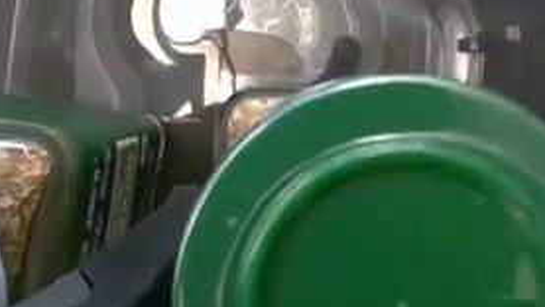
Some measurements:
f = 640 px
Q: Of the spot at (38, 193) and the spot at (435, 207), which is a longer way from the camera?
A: The spot at (38, 193).
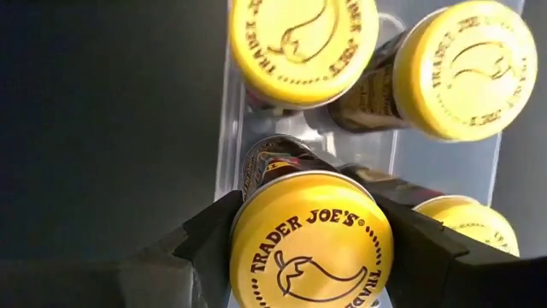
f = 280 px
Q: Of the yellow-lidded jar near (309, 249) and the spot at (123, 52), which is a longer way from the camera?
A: The spot at (123, 52).
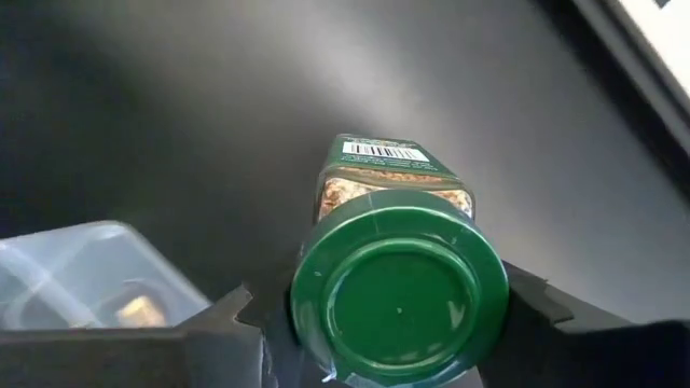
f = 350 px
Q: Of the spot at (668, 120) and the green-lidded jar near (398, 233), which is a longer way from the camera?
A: The spot at (668, 120).
